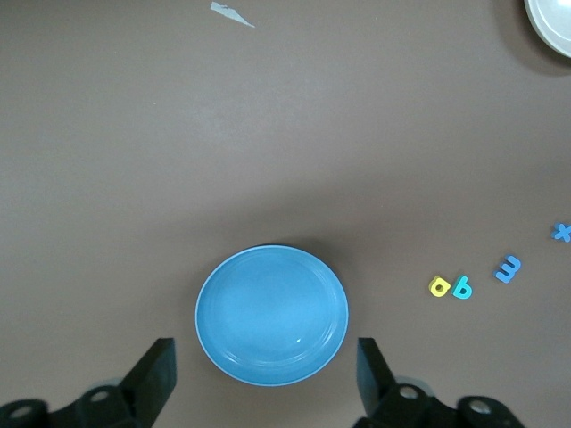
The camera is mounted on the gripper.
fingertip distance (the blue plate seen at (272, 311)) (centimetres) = 30.8
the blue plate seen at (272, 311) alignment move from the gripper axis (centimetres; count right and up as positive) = -1.1, -9.0
